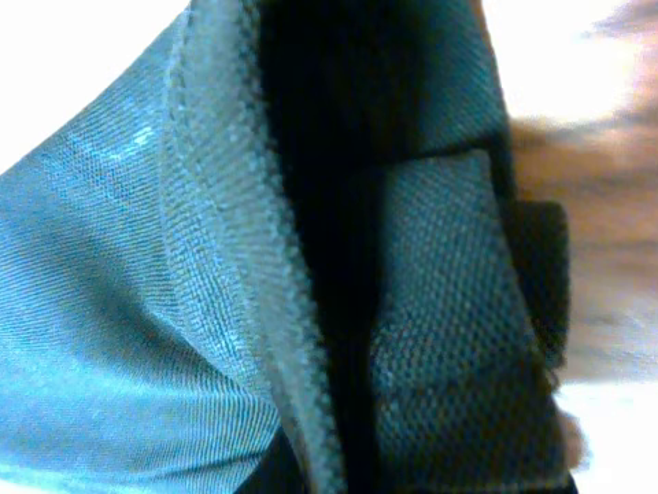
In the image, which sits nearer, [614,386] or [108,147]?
[614,386]

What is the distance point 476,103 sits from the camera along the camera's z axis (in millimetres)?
62

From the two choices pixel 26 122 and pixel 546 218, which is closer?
pixel 546 218

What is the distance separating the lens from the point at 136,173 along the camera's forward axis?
97 mm

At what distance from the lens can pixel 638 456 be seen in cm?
8.0

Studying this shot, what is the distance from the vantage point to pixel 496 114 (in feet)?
0.201

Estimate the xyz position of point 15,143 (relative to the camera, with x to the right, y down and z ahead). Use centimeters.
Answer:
(-8.1, -2.7, 11.7)

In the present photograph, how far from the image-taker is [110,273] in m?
0.114

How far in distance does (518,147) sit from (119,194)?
0.084 m

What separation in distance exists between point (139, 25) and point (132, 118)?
1.8 cm

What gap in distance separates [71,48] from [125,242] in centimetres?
4.2

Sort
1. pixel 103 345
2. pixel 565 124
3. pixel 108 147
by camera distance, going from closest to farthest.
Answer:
pixel 565 124
pixel 108 147
pixel 103 345

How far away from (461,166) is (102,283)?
0.097 meters

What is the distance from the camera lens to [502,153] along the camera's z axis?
0.208ft

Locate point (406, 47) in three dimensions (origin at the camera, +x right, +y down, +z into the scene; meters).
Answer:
(0.011, -0.029, 0.063)

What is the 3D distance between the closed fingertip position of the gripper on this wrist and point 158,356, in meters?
0.051

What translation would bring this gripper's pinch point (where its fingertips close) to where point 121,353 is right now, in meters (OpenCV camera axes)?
(-0.057, -0.007, 0.023)

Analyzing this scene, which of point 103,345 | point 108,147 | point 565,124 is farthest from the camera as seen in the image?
point 103,345

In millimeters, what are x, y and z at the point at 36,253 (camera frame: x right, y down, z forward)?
(-80, 2, 123)

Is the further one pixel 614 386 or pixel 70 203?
pixel 70 203

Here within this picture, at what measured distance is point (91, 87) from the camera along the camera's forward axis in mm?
95

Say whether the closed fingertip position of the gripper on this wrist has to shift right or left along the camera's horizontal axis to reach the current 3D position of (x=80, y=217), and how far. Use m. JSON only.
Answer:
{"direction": "left", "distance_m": 0.065}

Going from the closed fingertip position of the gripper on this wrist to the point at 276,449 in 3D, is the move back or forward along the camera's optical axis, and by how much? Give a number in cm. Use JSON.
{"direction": "back", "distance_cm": 2.9}

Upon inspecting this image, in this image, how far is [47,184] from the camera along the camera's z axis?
11.3 cm

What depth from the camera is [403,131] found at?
0.222ft

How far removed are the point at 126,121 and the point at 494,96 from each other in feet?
0.237
